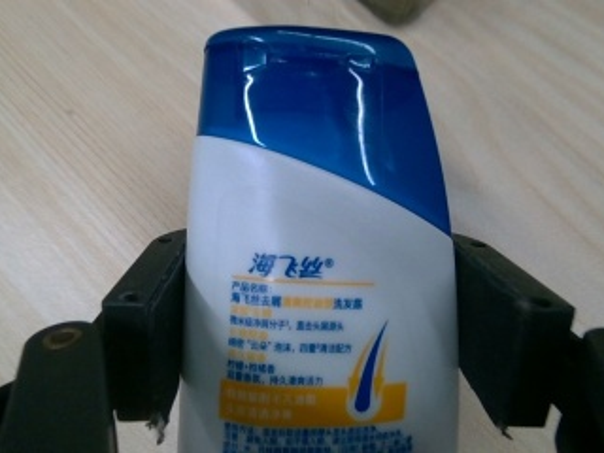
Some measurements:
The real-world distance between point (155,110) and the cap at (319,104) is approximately 91 mm.
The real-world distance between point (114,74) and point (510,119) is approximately 146 mm.
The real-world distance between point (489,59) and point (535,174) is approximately 46 mm.
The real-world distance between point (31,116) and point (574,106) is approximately 198 mm.
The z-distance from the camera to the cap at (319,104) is 79 mm.
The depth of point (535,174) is 147 mm.
